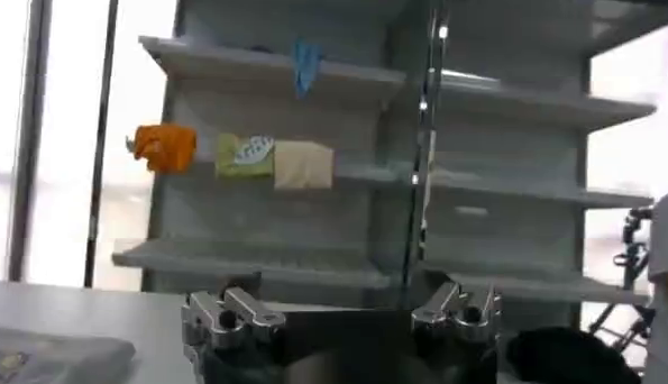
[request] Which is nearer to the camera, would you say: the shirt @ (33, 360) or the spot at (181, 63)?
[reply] Of the shirt @ (33, 360) and the spot at (181, 63), nearest the camera position is the shirt @ (33, 360).
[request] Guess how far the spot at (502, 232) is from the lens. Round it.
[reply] From the viewpoint of this photo, the spot at (502, 232) is 1.7 m away.
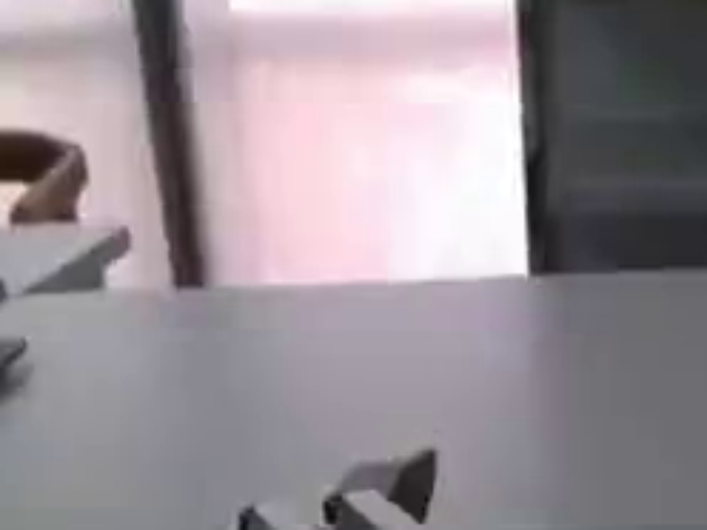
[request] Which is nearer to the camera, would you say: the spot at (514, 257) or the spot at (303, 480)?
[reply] Of the spot at (514, 257) and the spot at (303, 480), nearest the camera position is the spot at (303, 480).
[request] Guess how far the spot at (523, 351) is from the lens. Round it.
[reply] From the viewpoint of this photo, the spot at (523, 351) is 0.5 m away.
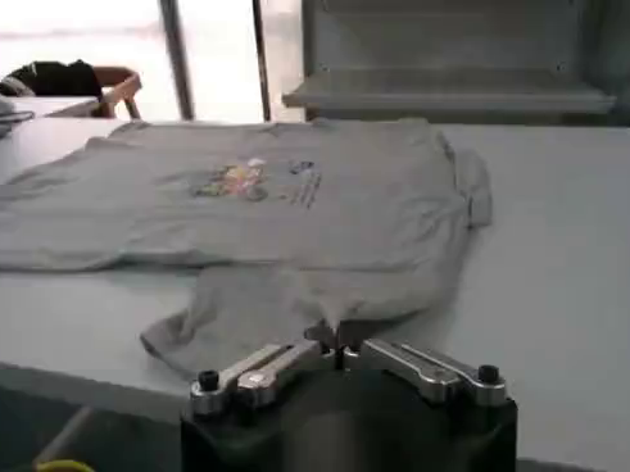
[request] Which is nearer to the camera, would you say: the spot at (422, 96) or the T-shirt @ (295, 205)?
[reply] Of the spot at (422, 96) and the T-shirt @ (295, 205), nearest the camera position is the T-shirt @ (295, 205).
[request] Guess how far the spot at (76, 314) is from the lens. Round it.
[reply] From the viewpoint of this photo, the spot at (76, 314) is 0.3 m away.
